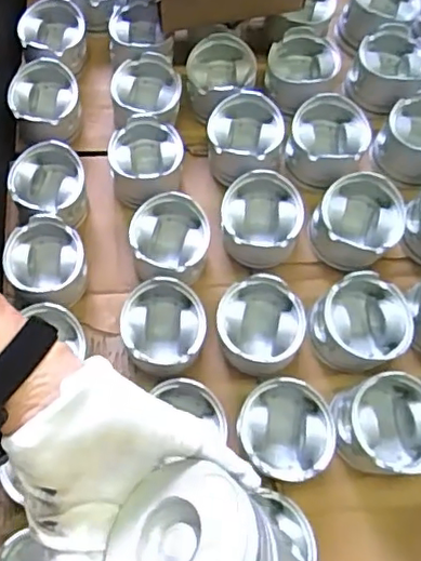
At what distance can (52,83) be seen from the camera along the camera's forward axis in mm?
794

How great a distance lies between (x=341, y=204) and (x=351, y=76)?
214 millimetres

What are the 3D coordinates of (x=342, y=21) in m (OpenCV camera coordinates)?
(0.191, -0.377, 0.885)

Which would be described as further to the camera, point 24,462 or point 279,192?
point 279,192

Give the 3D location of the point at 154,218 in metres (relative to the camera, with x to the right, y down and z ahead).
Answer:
(-0.067, -0.074, 0.727)

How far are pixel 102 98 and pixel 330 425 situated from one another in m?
0.510

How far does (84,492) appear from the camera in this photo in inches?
14.83

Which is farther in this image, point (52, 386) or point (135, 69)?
point (135, 69)

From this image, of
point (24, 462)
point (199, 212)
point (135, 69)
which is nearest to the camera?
point (24, 462)

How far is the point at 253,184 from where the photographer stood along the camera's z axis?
761 mm

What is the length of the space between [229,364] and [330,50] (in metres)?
0.424

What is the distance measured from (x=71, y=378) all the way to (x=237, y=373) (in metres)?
0.416

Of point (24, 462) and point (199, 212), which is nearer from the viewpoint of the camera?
point (24, 462)

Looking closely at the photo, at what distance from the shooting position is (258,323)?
0.743 m

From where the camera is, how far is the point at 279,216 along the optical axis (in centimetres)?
74.0

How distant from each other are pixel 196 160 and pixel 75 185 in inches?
7.00

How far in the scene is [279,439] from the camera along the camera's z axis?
2.336ft

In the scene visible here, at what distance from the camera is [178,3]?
2.409 ft

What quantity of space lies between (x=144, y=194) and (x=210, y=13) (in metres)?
0.252

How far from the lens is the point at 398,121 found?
78.5cm

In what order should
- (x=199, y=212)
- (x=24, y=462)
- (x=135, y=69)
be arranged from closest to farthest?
(x=24, y=462)
(x=199, y=212)
(x=135, y=69)

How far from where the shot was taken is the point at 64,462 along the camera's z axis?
1.178 ft

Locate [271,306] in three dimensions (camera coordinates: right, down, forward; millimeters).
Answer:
(66, 26, 746)
